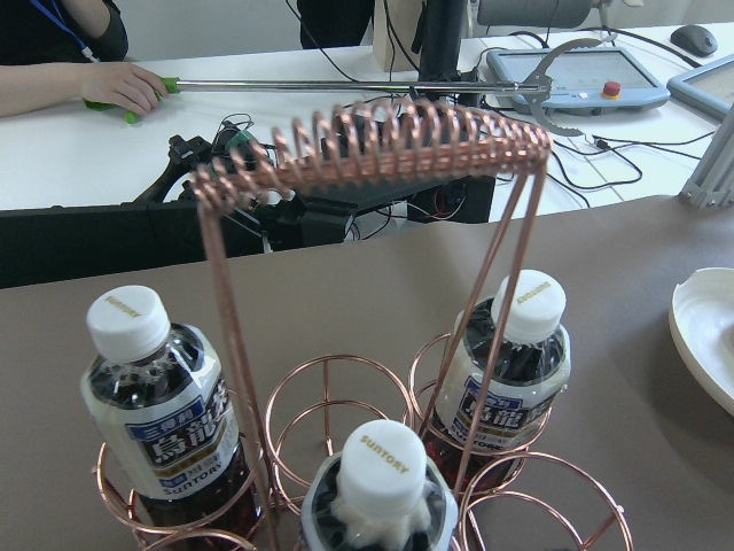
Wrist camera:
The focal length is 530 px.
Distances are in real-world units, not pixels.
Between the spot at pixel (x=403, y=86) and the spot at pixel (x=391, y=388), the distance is 55.9 cm.
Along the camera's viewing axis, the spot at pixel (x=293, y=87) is 90.0 cm out.
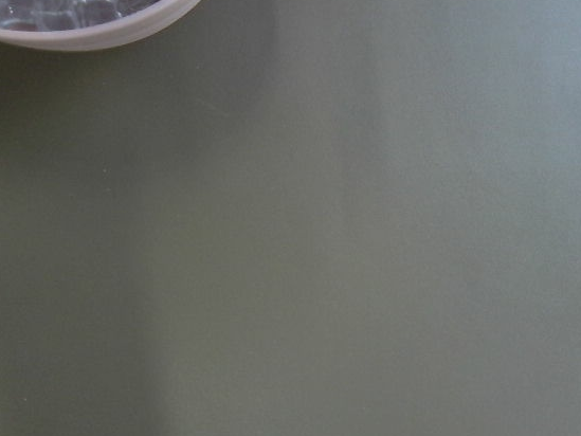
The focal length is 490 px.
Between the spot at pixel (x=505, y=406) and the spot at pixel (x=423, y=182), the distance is 16.0 cm.
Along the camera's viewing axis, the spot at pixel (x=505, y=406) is 32.5 cm out.
